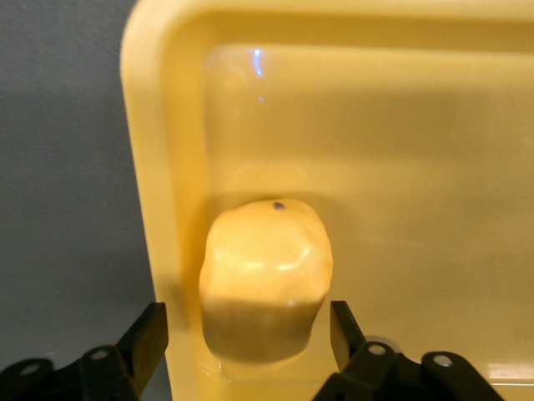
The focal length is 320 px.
Seen from the wrist camera, is moving the yellow-tan potato toward the orange-yellow tray @ [400, 126] a move to the right or to the left?
right
Does the yellow-tan potato come in wider than 3 centimeters? Reply YES or NO.
YES
For reaching the orange-yellow tray @ [400, 126], does the yellow-tan potato go up or down in the picture?
up
